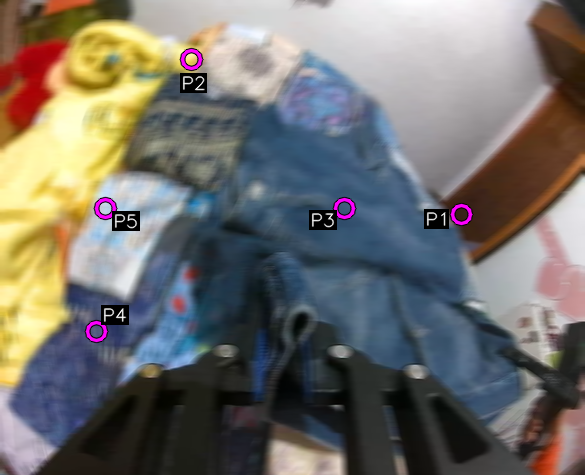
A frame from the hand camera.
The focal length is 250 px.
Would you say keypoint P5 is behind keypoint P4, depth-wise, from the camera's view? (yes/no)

Yes

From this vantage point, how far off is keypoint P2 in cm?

39.1 cm

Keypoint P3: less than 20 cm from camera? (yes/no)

No

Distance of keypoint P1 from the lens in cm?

191.0 cm

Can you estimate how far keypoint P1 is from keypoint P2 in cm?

236.2 cm

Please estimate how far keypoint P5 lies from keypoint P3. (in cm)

28.5 cm

